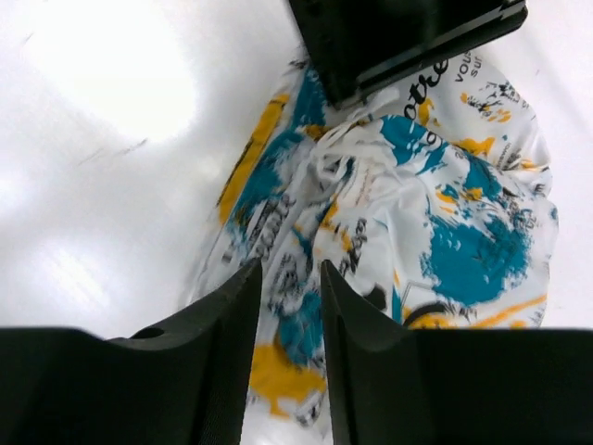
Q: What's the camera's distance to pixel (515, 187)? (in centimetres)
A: Approx. 25.2 cm.
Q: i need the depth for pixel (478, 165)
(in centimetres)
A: Approx. 23.9 cm.
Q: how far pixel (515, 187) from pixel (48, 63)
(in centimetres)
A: Approx. 32.2 cm.
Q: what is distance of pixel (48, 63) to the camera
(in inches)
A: Approx. 9.1 in.
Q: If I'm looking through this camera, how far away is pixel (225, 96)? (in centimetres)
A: Approx. 25.5 cm.
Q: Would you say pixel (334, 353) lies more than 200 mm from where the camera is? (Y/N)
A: N.
